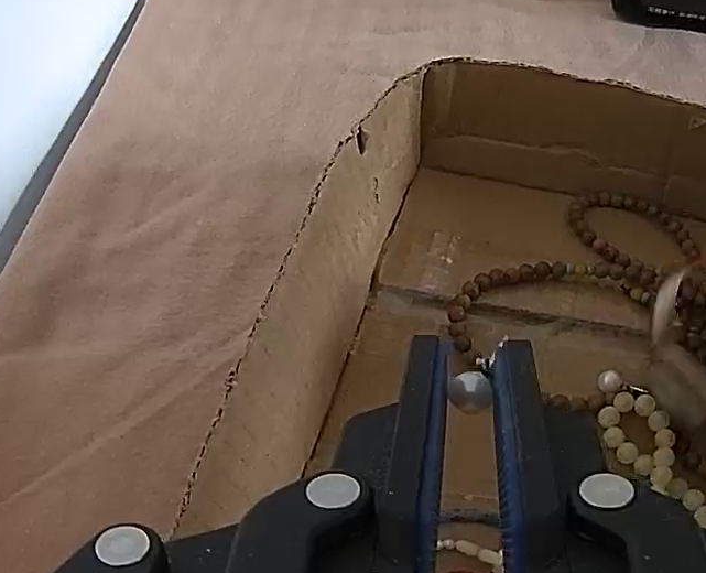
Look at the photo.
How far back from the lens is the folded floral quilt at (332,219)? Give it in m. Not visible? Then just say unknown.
unknown
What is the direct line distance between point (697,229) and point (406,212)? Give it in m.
0.138
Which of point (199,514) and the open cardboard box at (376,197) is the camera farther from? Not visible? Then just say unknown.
open cardboard box at (376,197)
